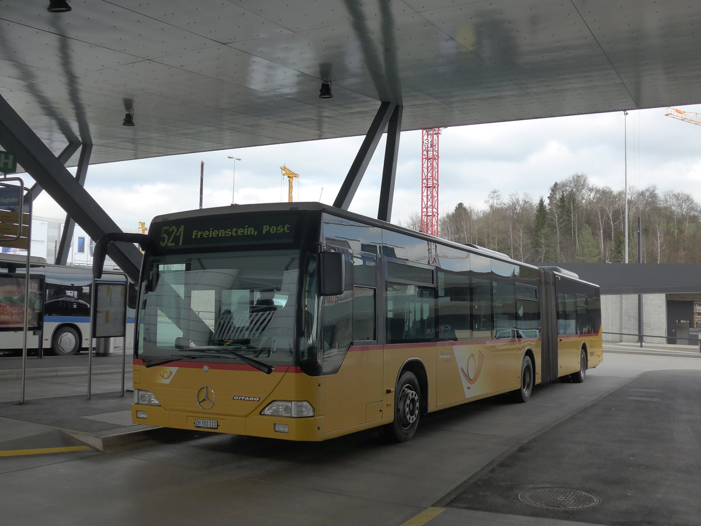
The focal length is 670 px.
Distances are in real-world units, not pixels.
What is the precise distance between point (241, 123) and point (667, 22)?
9562mm

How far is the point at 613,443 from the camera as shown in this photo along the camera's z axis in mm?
9562

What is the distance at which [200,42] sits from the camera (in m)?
10.7

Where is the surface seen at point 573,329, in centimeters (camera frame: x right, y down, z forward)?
(622, 185, 1875)

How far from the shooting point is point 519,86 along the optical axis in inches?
509

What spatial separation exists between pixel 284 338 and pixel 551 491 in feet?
10.4

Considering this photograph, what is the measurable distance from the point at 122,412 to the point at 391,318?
14.9 ft

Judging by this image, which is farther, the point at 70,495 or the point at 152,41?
the point at 152,41

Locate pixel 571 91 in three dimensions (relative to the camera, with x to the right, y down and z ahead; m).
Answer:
(4.32, -3.35, 13.14)

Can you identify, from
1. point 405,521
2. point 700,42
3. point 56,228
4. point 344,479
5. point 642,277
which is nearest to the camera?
point 405,521

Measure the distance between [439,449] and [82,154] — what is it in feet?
45.7

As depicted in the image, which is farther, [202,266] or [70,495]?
[202,266]

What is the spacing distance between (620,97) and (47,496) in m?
12.1

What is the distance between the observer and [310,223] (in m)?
7.51

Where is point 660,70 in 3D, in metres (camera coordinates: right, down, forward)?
(5.44, -3.37, 11.77)

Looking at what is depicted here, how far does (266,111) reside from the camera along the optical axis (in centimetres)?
1498

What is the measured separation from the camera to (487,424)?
11.3 m

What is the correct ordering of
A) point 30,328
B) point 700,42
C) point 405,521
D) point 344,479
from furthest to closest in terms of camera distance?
point 30,328, point 700,42, point 344,479, point 405,521

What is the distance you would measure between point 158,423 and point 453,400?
483 cm

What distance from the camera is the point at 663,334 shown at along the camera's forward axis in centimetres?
4962

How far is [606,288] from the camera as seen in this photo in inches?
1337

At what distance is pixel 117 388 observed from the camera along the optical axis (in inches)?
545
